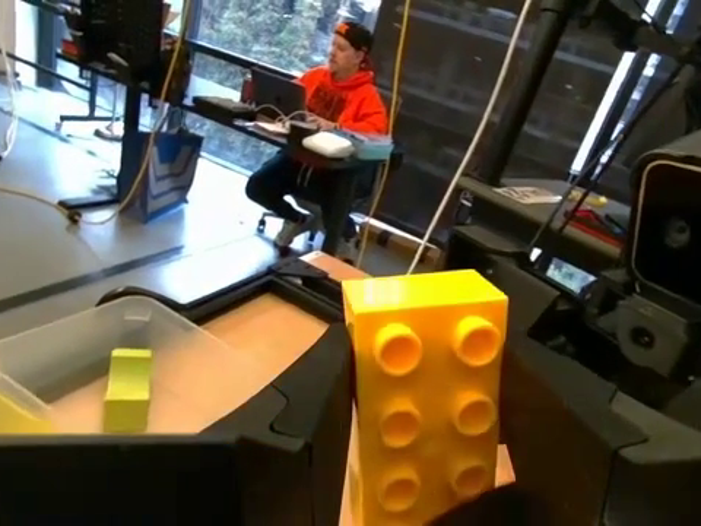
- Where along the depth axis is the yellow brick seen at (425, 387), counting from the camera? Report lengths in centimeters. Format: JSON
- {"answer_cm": 9.7}
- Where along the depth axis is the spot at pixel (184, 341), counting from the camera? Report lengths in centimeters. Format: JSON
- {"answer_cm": 38.8}
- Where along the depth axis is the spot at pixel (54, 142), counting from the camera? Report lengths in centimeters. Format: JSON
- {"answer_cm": 340.1}
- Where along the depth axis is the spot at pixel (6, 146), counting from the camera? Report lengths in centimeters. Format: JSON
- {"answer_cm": 307.2}
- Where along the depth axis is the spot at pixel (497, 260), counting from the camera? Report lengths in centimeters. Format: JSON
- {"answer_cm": 17.5}
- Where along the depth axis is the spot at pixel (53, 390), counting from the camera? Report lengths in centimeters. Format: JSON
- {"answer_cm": 35.4}
